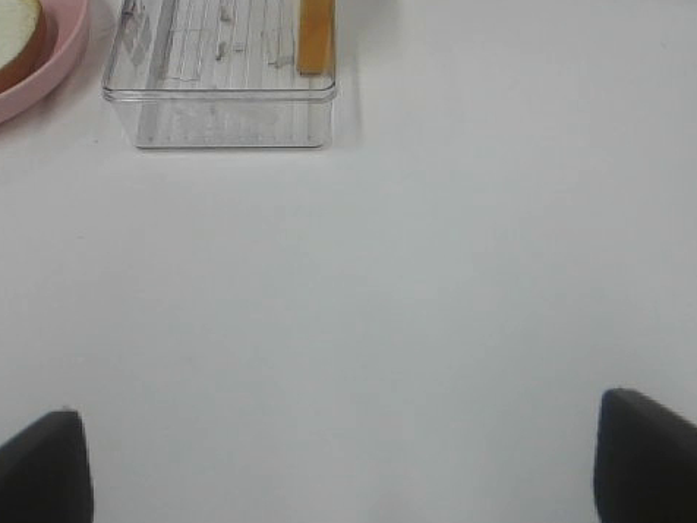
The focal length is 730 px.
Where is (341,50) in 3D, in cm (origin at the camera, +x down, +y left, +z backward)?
(-14.5, 0.5, -50.5)

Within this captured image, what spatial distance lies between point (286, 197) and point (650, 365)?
0.706 feet

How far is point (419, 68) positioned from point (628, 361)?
238 millimetres

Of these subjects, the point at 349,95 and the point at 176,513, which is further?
the point at 349,95

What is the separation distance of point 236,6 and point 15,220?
22.7 cm

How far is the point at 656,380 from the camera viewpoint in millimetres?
365

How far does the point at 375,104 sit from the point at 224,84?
101mm

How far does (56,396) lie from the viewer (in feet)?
1.158

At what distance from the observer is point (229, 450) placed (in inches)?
13.36

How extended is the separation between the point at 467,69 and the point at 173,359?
277mm

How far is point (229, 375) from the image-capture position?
0.361 m

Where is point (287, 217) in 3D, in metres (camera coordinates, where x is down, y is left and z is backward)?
(-0.025, 0.035, -0.419)

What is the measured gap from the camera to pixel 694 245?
414 mm

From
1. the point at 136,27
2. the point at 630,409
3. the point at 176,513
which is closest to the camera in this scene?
the point at 630,409

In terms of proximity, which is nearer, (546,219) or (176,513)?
(176,513)

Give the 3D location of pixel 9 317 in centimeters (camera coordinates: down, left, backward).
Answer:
(2.9, 17.5, -37.7)

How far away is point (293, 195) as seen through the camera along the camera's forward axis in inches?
16.92

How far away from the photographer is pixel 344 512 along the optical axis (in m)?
0.325

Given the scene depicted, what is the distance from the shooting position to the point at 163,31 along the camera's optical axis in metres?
0.509

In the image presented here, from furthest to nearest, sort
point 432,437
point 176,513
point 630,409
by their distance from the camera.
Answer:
point 432,437 → point 176,513 → point 630,409

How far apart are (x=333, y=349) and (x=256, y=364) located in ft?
0.128

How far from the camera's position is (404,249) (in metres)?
0.408

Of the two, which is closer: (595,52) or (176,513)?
(176,513)
